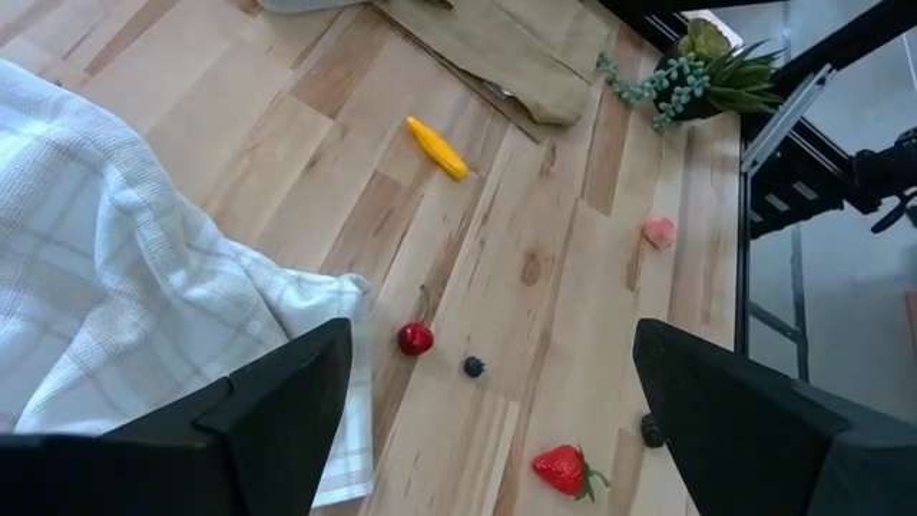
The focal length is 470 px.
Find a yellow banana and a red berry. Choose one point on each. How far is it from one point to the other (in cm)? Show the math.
Yellow banana: pixel (431, 142), depth ≈ 37.8 cm
Red berry: pixel (416, 336), depth ≈ 31.0 cm
Difference across the image ≈ 14.7 cm
Depth difference = 37.8 − 31.0 = 6.8 cm
Straight-line distance = √(difference across the image² + depth difference²) = √(14.7² + 6.8²) = 16.2 cm
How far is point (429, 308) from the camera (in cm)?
34.3
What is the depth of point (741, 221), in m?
0.564
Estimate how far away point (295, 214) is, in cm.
32.1
